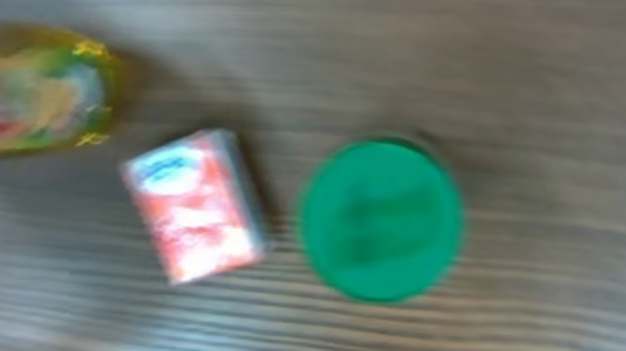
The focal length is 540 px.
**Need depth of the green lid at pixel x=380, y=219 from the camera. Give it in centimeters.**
Its depth is about 21.1 cm.

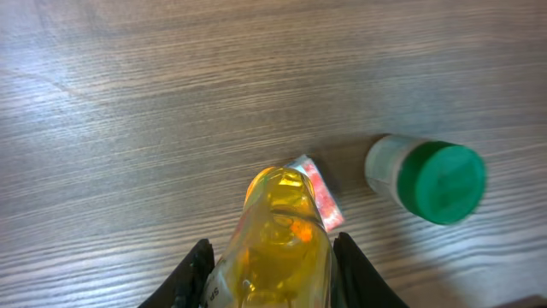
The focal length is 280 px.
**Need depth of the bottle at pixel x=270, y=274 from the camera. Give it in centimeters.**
Its depth is about 7.4 cm.

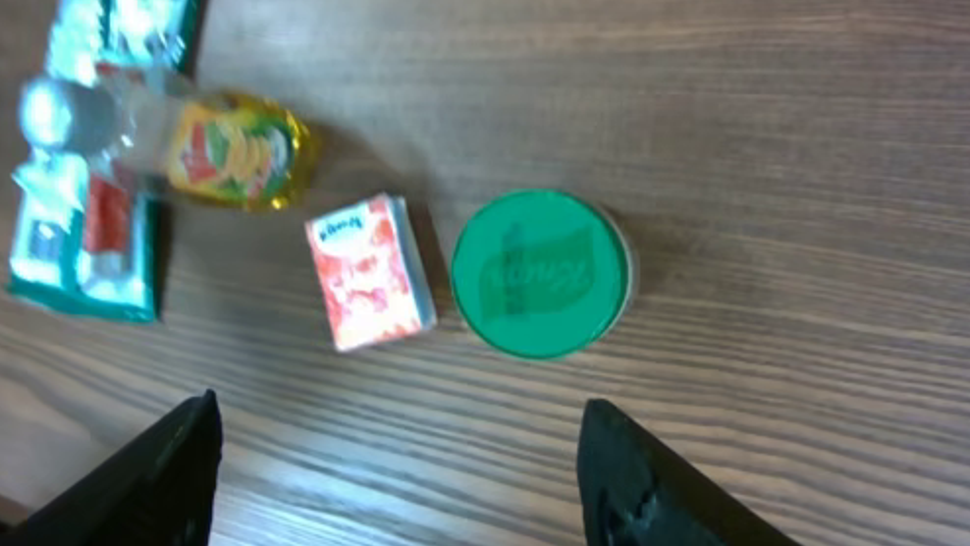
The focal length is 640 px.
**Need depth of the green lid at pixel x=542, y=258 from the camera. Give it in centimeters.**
Its depth is about 24.1 cm.

